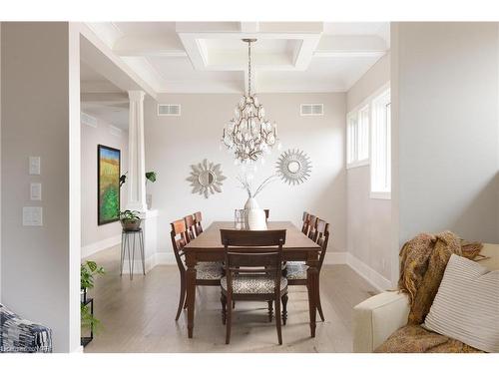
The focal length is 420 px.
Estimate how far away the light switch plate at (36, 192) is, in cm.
265.8
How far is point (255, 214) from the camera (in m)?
4.039
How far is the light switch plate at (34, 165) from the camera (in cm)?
265.4
